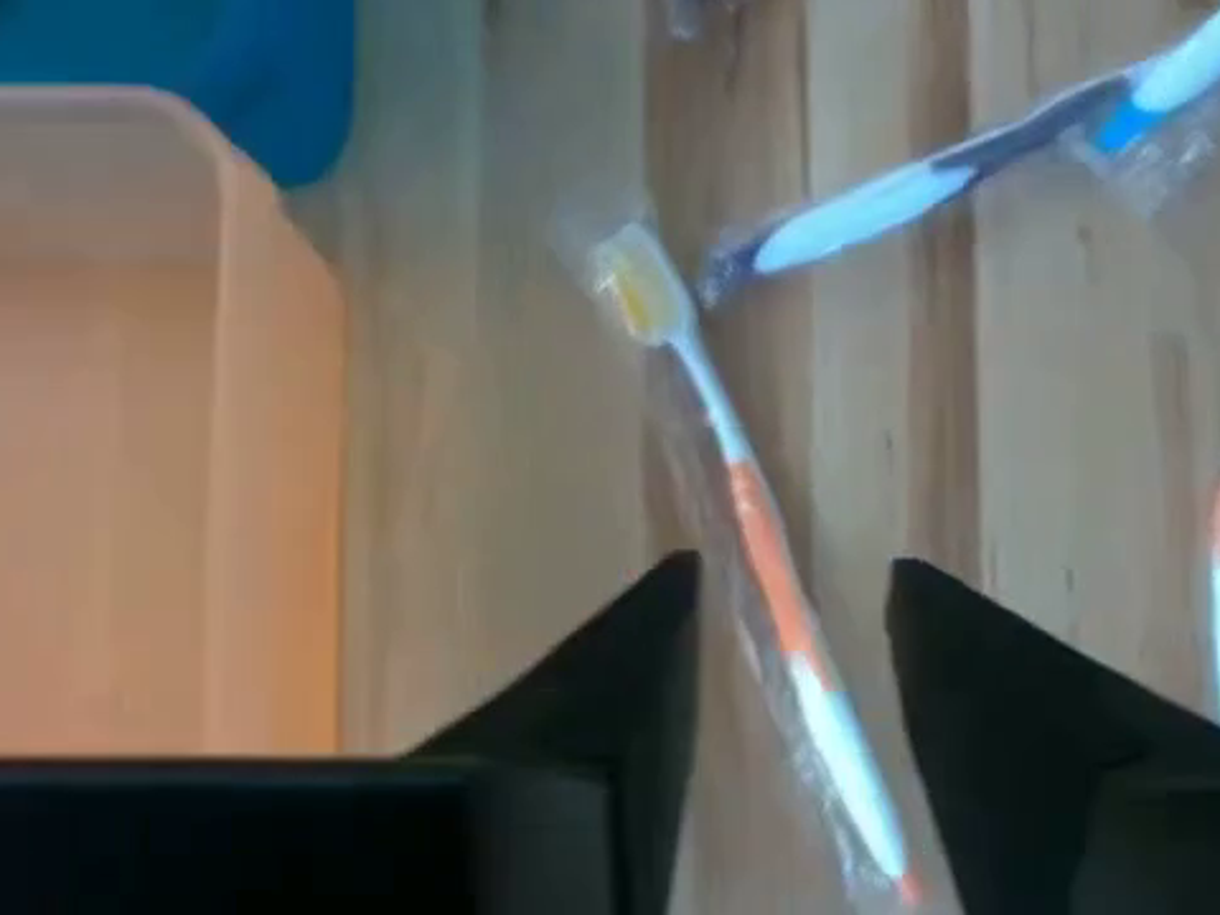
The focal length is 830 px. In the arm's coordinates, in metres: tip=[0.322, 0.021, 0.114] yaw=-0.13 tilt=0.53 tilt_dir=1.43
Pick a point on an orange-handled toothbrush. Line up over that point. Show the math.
Orange-handled toothbrush: at (758, 550)
Where the gripper would land: (763, 613)
Error right in the picture ≈ -0.001 m
Error up in the picture ≈ 0.017 m
Picture right, in the arm's axes = (cos(yaw), sin(yaw)) = (cos(-0.13), sin(-0.13)) = (0.992, -0.130)
Picture up, in the arm's axes = (-sin(yaw), cos(yaw)) = (0.130, 0.992)
Move = error right × picture right + error up × picture up = -0.001 × (0.992, -0.130) + 0.017 × (0.130, 0.992) = (0.001, 0.017) m
New position = tip + move = (0.322, 0.021) + (0.001, 0.017) = (0.323, 0.038) m
Distance to move = √(0.001² + 0.017²) = 0.017 m
Lined up before the move (within 0.02 m)? 0.017 < 0.02, so yes
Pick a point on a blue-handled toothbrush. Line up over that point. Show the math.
Blue-handled toothbrush: at (1023, 153)
Where the gripper would land: (763, 613)
Error right in the picture ≈ 0.071 m
Error up in the picture ≈ 0.123 m
Picture right, in the arm's axes = (cos(yaw), sin(yaw)) = (cos(-0.13), sin(-0.13)) = (0.992, -0.130)
Picture up, in the arm's axes = (-sin(yaw), cos(yaw)) = (0.130, 0.992)
Move = error right × picture right + error up × picture up = 0.071 × (0.992, -0.130) + 0.123 × (0.130, 0.992) = (0.086, 0.113) m
New position = tip + move = (0.322, 0.021) + (0.086, 0.113) = (0.408, 0.134) m
Distance to move = √(0.086² + 0.113²) = 0.142 m
Lined up before the move (within 0.02 m)? 0.142 ≥ 0.02, so no
